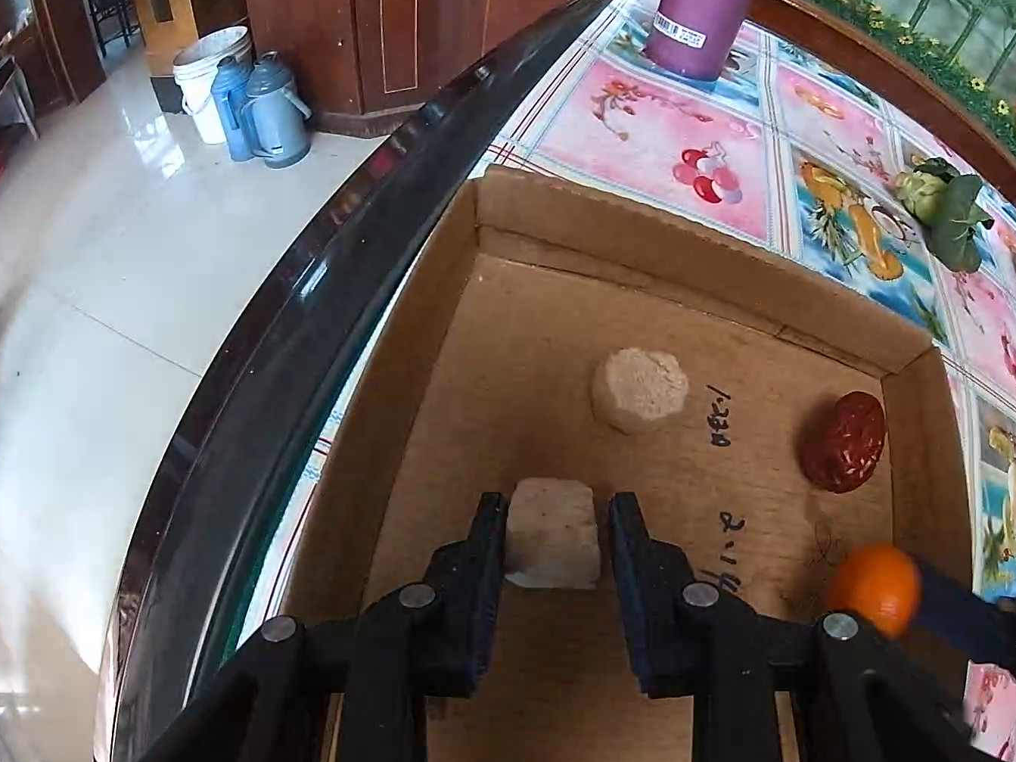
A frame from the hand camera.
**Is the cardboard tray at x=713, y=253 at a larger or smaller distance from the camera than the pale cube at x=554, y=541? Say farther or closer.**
farther

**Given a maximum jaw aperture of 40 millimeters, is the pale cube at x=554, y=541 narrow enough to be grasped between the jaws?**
yes

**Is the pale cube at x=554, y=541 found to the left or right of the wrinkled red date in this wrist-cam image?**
left

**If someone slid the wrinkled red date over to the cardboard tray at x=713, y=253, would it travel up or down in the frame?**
up

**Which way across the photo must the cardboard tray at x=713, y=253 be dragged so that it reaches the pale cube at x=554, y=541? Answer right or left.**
left

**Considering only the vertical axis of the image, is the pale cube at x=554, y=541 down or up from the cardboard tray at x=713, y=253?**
down

